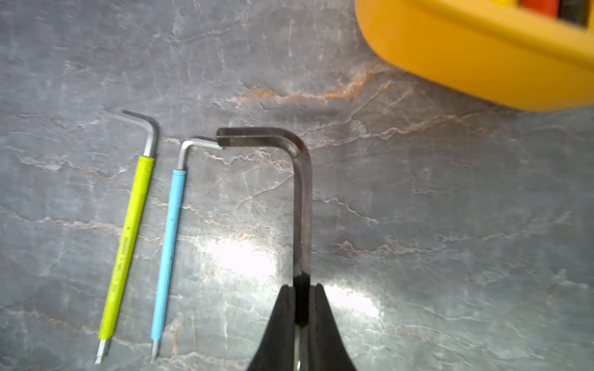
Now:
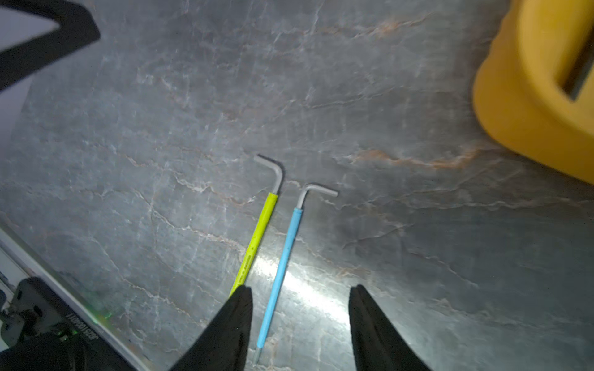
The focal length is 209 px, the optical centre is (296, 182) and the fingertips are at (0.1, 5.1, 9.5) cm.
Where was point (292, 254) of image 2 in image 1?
[181, 225]
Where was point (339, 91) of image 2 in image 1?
[212, 17]
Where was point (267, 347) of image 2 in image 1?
[167, 336]
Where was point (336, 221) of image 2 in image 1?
[227, 179]
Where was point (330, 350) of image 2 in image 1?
[237, 322]
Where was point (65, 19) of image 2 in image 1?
out of view
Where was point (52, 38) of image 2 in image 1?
out of view
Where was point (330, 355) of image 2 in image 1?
[237, 327]
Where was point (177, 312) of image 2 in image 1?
[51, 324]
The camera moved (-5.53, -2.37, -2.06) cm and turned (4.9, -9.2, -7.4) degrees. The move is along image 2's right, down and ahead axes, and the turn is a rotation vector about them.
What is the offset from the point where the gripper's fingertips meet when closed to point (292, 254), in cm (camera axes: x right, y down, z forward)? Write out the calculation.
Same point in image 1: (181, 225)
Lens distortion: small
With the camera's turn undone = (181, 225) rotated by (-4.9, 9.2, 7.4) degrees = (215, 228)
Shift in x = 215 - 292 = -77 px
Pixels from centre = 215 - 296 = -81 px
Depth = (focal length * move right - pixels from centre * move ahead) / shift = (209 * (-5.53) - (-81) * (-2.06)) / (-77) = (-1155.77 - 166.86) / (-77) = -1322.63 / (-77) = 17.2 cm
Right of the camera ≈ -0.3 cm
Down from the camera ≈ 5.6 cm
From the fingertips = (right, down, depth) - fingertips = (-0.3, 5.6, 17.2) - (0.1, 5.1, 9.5) = (-0.4, 0.5, 7.7) cm
Would closing now pinch that exact spot? no
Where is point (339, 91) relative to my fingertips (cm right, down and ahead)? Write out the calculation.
Same point in image 1: (212, 17)
Lens distortion: small
With the camera's turn undone = (212, 17) rotated by (-4.9, 9.2, 7.4) degrees = (271, 44)
Shift in x = 271 - 339 = -68 px
Pixels from centre = 271 - 296 = -25 px
Depth = (focal length * move right - pixels from centre * move ahead) / shift = (209 * (-5.53) - (-25) * (-2.06)) / (-68) = (-1155.77 - 51.5) / (-68) = -1207.27 / (-68) = 17.8 cm
Right of the camera ≈ 3.6 cm
Down from the camera ≈ -7.2 cm
From the fingertips = (right, down, depth) - fingertips = (3.6, -7.2, 17.8) - (0.1, 5.1, 9.5) = (3.5, -12.3, 8.3) cm
Would closing now pinch that exact spot? no
